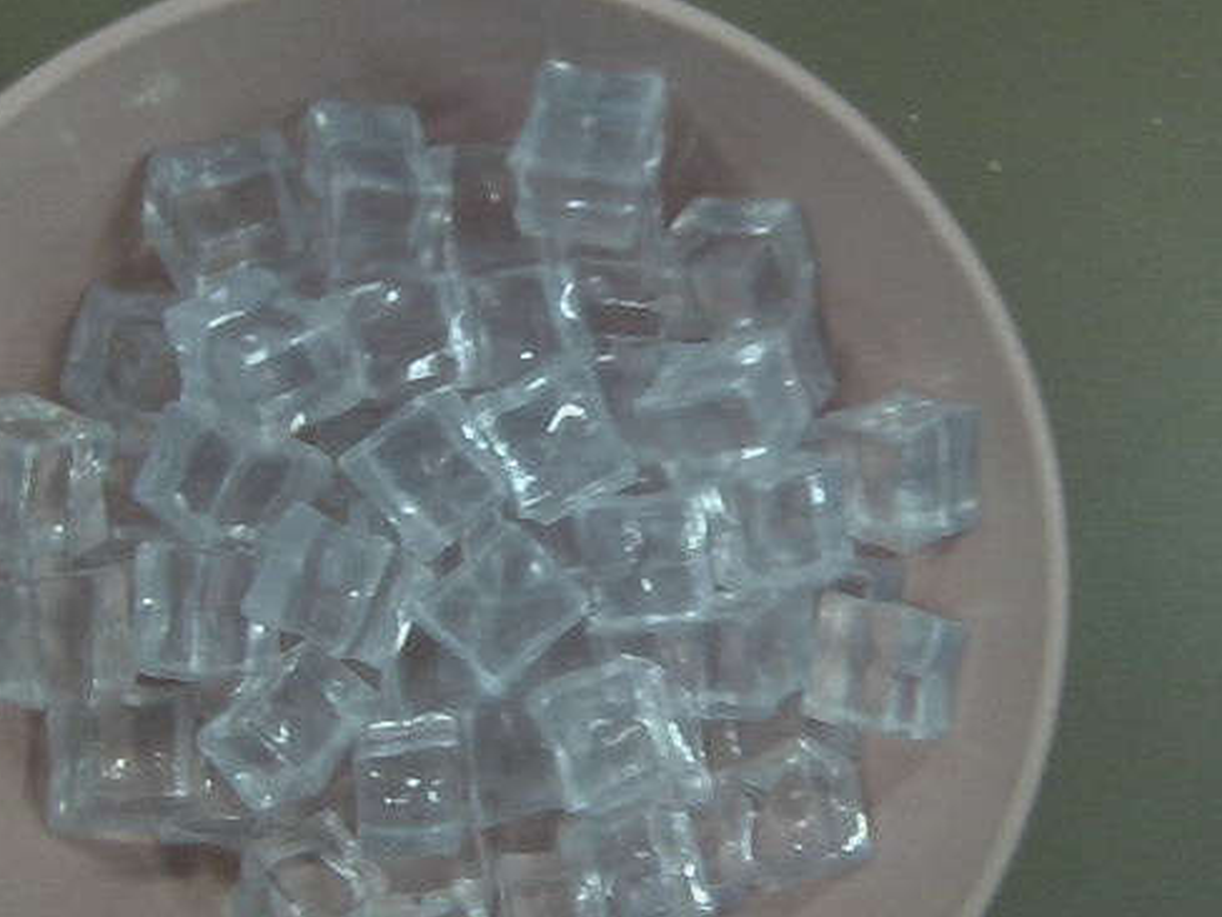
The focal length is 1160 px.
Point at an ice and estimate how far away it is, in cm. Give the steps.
Pixel: (16, 464)
Opposite edges: (14, 569), (18, 397)
Apparent size = sqrt((18 - 14)^2 + (569 - 397)^2) = 172 px
Actual size: about 3.0 cm
Distance = focal length * actual size / apparent size = 1160 * 3.0 / 172 = 20.2 cm
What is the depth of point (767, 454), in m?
0.214
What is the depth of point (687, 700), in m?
0.219
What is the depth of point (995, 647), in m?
0.209
